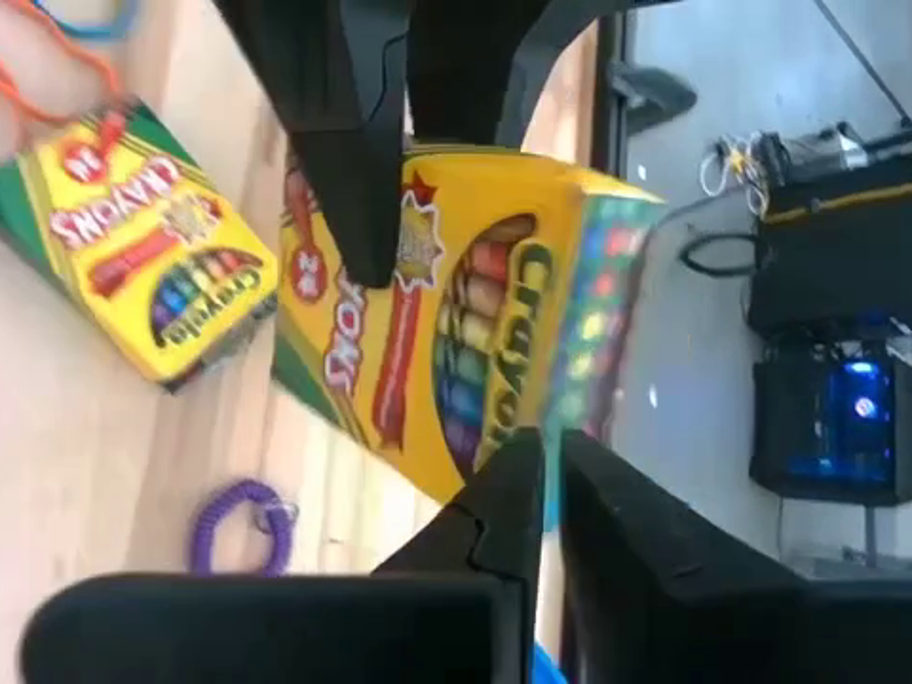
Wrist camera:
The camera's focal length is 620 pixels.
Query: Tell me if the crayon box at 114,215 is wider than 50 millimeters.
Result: Yes.
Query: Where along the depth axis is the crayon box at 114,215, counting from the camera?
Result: Close to 243 millimeters.
